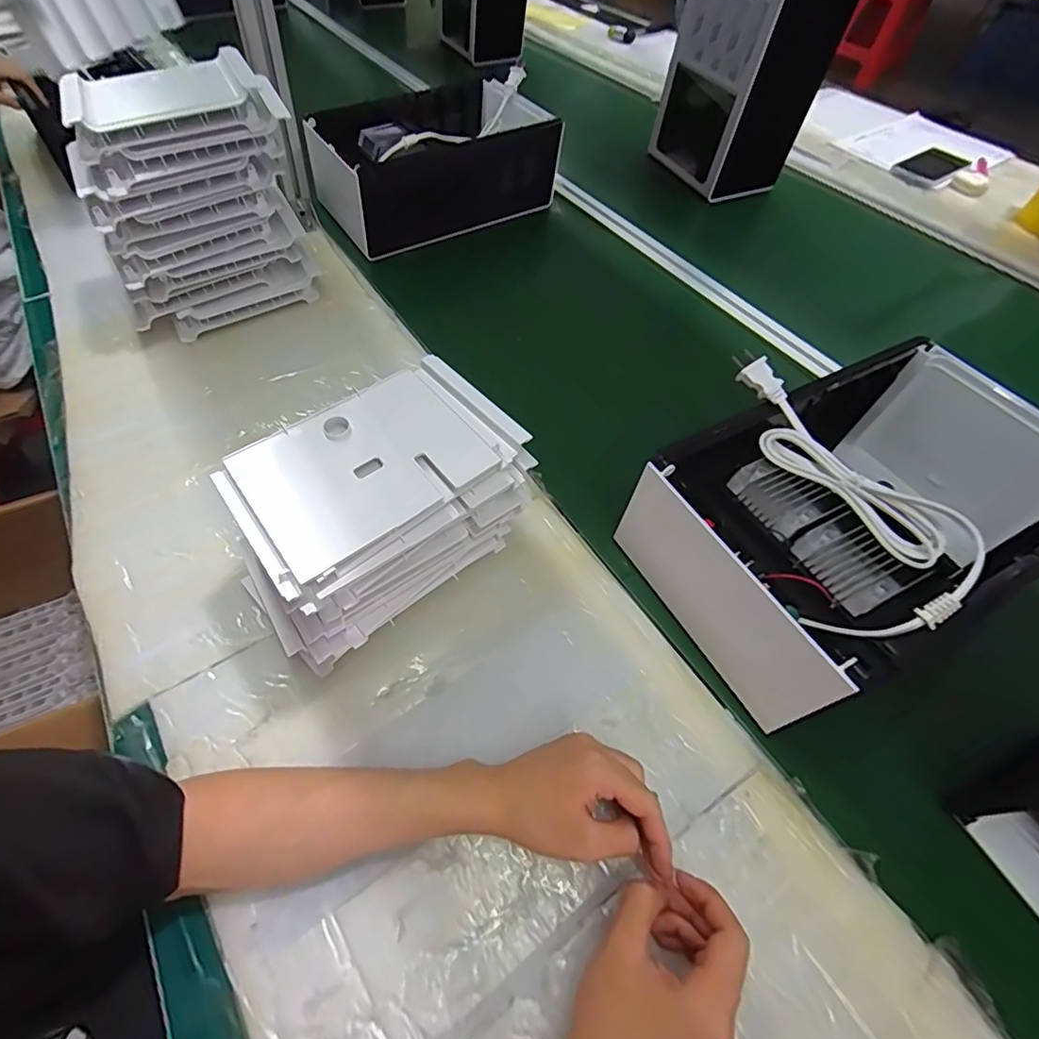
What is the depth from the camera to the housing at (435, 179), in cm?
86.7
